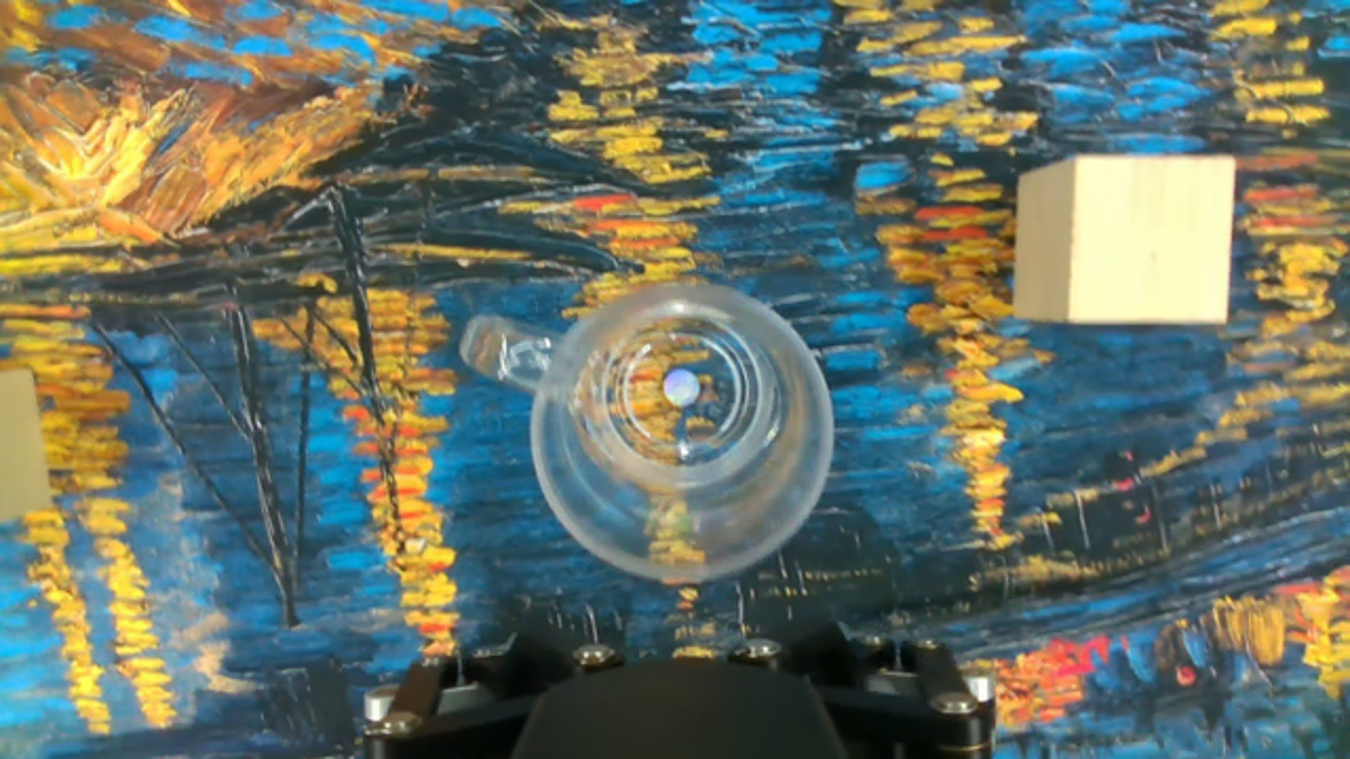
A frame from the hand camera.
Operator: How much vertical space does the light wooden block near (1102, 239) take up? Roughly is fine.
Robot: 58 mm
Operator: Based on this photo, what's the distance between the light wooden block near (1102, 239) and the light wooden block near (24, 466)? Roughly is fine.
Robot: 442 mm
